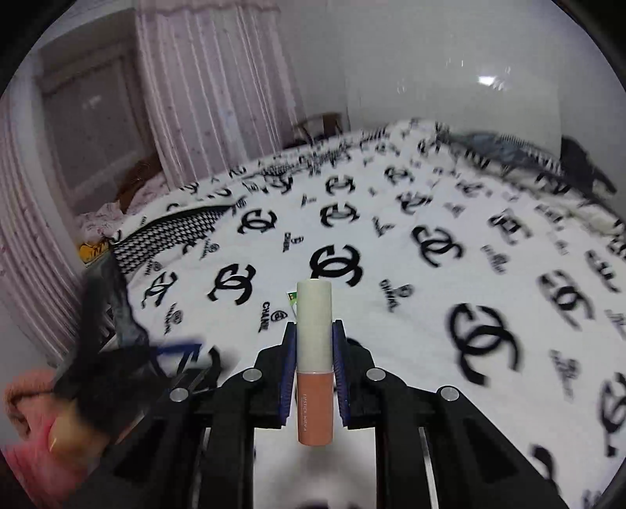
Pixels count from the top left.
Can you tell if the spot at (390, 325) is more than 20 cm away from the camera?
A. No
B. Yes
B. Yes
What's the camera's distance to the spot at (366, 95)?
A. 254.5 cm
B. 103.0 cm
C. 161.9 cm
C. 161.9 cm
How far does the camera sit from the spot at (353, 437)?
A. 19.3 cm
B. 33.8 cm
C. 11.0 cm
A. 19.3 cm
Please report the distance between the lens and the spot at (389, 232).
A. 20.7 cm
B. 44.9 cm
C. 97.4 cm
B. 44.9 cm
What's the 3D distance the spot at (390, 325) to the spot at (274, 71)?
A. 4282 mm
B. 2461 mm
B. 2461 mm
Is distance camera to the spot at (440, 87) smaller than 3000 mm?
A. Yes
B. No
A. Yes
